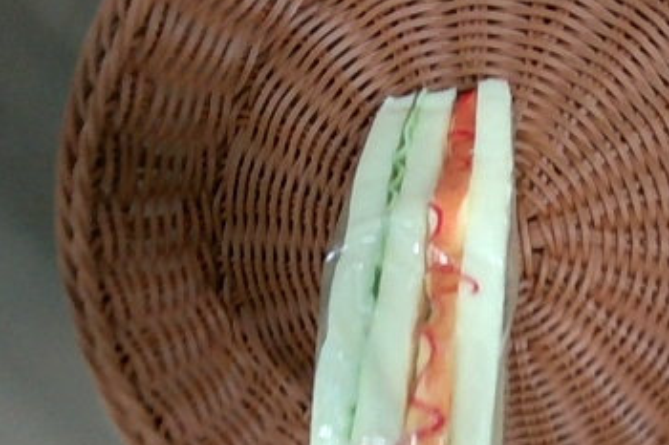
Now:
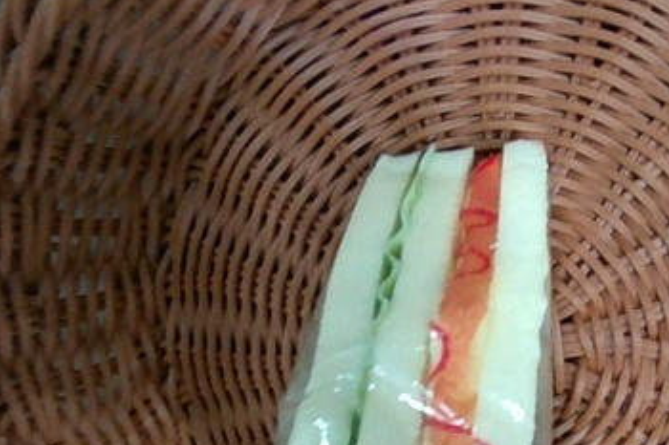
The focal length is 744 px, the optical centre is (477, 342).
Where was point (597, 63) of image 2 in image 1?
[546, 22]
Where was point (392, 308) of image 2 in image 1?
[401, 196]
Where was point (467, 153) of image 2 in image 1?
[451, 92]
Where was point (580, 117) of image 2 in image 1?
[535, 62]
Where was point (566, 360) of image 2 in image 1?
[533, 250]
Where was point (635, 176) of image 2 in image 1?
[579, 105]
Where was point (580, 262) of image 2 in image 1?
[540, 173]
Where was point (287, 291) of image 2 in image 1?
[317, 209]
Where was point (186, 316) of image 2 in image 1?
[237, 234]
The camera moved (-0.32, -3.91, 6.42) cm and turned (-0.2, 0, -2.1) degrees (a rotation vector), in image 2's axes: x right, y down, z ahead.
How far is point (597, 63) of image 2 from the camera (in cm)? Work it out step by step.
In image 1: (546, 22)
Lens distortion: small
Without the rotation = (546, 22) rotated by (0.2, 0, 2.1) degrees = (558, 22)
Shift in y = 22 - 63 = -41 px
Pixels from centre = 22 - 342 = -320 px
Depth = (focal length × move down - pixels from centre × move ahead) / shift = (744 × (-3.91) - (-320) × 6.42) / (-41) = (-2909.04 - (-2054.4)) / (-41) = -854.64 / (-41) = 20.8 cm
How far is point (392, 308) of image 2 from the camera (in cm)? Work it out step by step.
In image 1: (401, 196)
Lens distortion: small
Without the rotation = (401, 196) rotated by (0.2, 0, 2.1) degrees = (406, 191)
Shift in y = 191 - 308 = -117 px
Pixels from centre = 191 - 342 = -151 px
Depth = (focal length × move down - pixels from centre × move ahead) / shift = (744 × (-3.91) - (-151) × 6.42) / (-117) = (-2909.04 - (-969.42)) / (-117) = -1939.62 / (-117) = 16.6 cm
